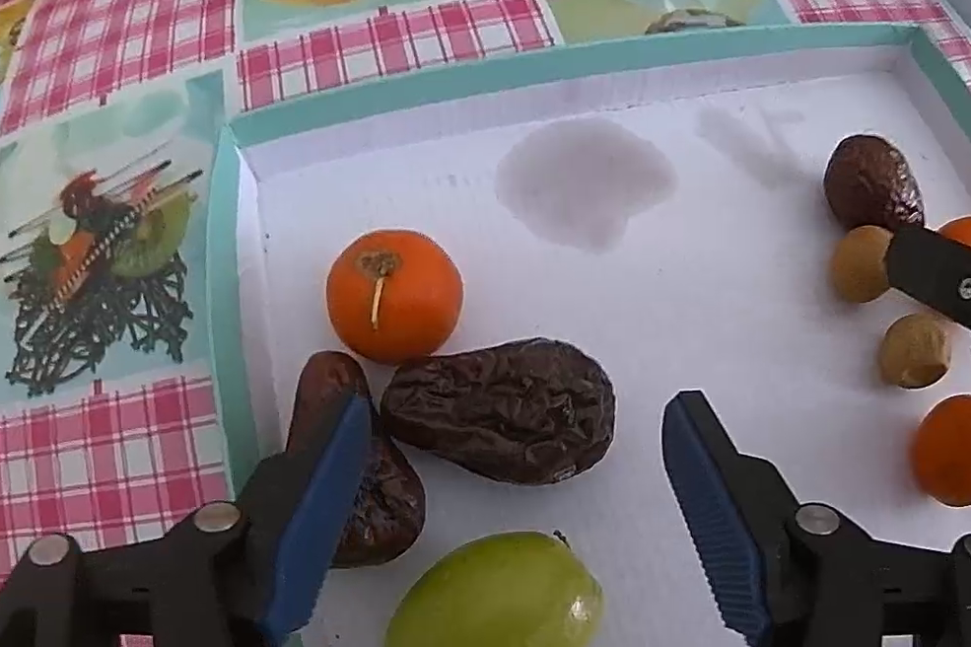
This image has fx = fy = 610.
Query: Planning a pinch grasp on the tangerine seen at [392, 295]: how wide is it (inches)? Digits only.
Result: 1.4
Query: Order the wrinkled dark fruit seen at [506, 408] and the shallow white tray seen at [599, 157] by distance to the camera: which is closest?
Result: wrinkled dark fruit
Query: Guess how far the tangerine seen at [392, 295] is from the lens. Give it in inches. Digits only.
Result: 5.7
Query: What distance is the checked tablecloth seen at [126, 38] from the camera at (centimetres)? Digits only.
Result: 22.2
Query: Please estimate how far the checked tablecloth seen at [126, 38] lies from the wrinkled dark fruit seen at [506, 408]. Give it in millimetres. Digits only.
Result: 231
